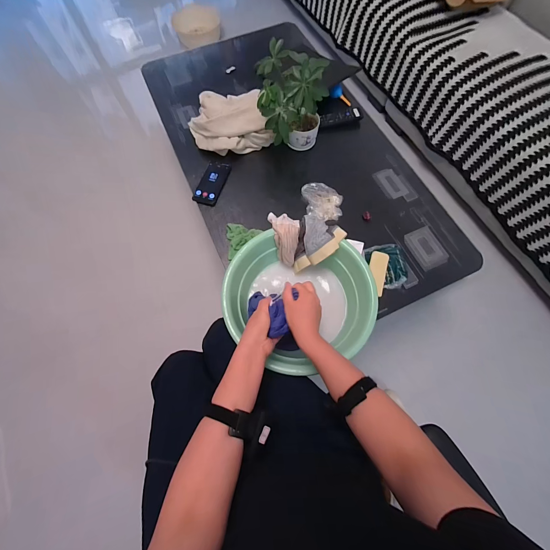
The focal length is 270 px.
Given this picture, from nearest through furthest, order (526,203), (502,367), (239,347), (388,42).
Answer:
(239,347) < (526,203) < (388,42) < (502,367)

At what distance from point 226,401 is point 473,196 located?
1417 millimetres

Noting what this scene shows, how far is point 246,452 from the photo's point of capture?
41.2 cm

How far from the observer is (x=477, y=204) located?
4.108ft

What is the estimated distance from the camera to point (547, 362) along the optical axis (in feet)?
4.345

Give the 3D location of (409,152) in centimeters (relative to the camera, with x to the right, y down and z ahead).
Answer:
(74.3, -68.0, 148.7)

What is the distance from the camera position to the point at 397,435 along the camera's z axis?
0.360m

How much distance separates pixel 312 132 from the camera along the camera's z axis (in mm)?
866

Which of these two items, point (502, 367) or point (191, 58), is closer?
point (191, 58)

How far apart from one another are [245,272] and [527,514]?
2.318 m

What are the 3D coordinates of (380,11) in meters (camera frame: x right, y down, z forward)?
(0.507, -1.261, 1.286)

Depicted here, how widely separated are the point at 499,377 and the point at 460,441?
634 mm

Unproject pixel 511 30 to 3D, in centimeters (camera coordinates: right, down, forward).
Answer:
(100.7, -104.2, 114.4)

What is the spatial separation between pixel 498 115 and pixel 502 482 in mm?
2126

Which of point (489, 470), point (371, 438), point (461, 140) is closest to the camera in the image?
point (371, 438)

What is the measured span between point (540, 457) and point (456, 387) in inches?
19.35

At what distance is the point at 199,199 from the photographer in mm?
844

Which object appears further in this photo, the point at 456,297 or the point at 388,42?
the point at 456,297

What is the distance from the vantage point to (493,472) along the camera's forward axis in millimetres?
1746

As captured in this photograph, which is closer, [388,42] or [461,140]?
[461,140]

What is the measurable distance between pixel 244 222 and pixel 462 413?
2069 mm

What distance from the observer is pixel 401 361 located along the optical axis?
206.3 centimetres

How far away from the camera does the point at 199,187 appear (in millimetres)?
855
